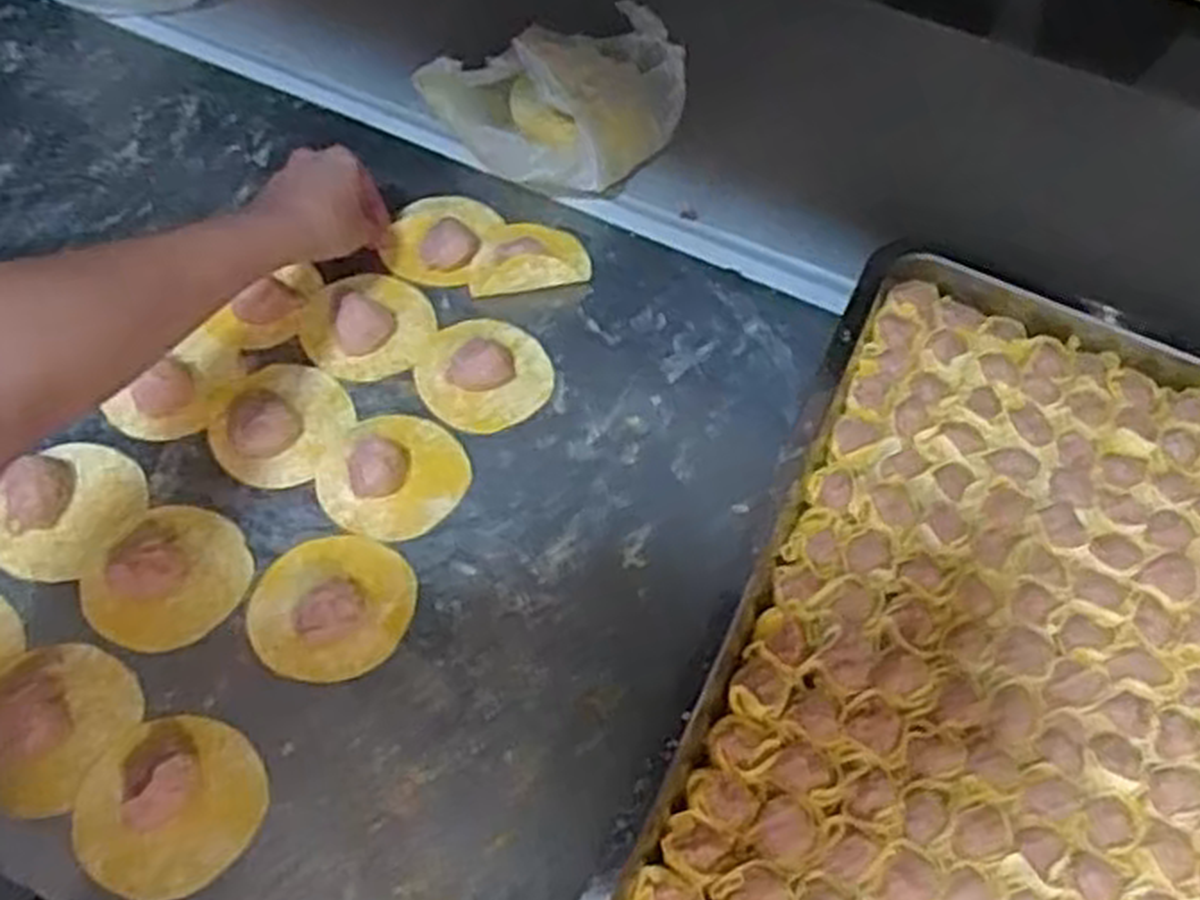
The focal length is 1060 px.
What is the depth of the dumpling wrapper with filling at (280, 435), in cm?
62.2
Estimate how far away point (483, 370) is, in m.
0.634
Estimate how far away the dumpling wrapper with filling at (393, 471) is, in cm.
59.3
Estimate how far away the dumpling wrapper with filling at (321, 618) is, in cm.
55.7
